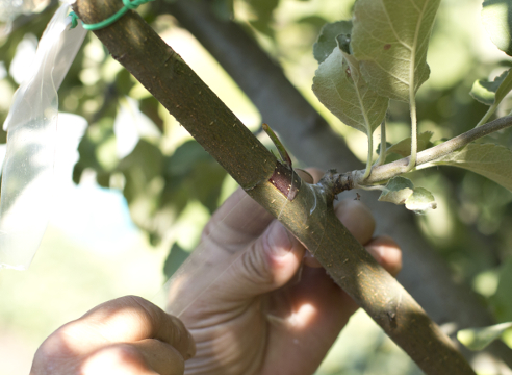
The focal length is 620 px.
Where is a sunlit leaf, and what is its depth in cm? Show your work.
Position in the image: (349, 93)
Edges: (324, 61), (376, 127)
Apparent size = sqrt((376 - 324)^2 + (127 - 61)^2) = 84 px
Actual size: about 4.7 cm
Depth = focal length * actual size / apparent size = 620 * 4.7 / 84 = 34.7 cm
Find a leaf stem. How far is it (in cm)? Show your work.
Position in the image: (413, 132)
Edges: (409, 171), (411, 85)
Apparent size = sqrt((411 - 409)^2 + (171 - 85)^2) = 86 px
Actual size: about 4.7 cm
Depth = focal length * actual size / apparent size = 620 * 4.7 / 86 = 33.9 cm
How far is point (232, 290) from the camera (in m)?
0.463
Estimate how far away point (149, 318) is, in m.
0.393
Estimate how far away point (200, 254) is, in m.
0.469
